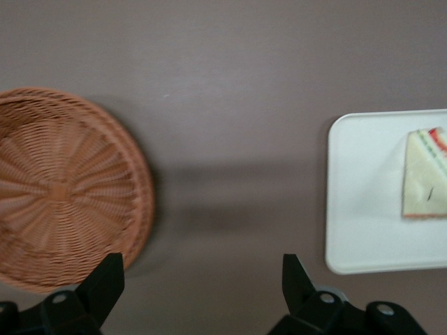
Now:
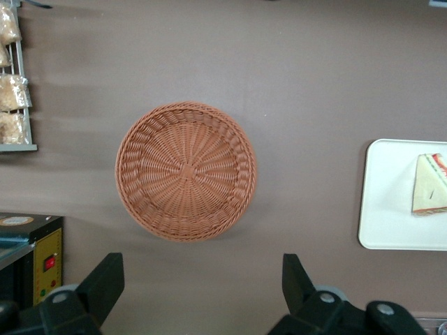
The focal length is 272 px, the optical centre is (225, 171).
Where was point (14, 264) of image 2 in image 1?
out of view
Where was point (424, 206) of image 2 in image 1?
[420, 210]
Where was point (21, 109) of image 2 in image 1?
out of view
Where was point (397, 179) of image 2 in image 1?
[378, 170]
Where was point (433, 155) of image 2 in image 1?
[430, 132]
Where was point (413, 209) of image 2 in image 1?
[404, 212]
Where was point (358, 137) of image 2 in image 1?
[313, 115]
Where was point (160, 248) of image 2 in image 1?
hidden
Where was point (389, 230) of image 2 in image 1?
[370, 245]
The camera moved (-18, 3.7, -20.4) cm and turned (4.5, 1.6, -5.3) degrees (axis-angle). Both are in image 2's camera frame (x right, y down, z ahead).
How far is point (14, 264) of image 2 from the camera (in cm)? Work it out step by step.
Match in image 1: out of view, so can't triangulate
Depth by eye ≈ 47.4 cm
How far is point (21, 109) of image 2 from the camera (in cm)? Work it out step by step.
Match in image 1: out of view, so can't triangulate
Depth by eye ≈ 56.5 cm
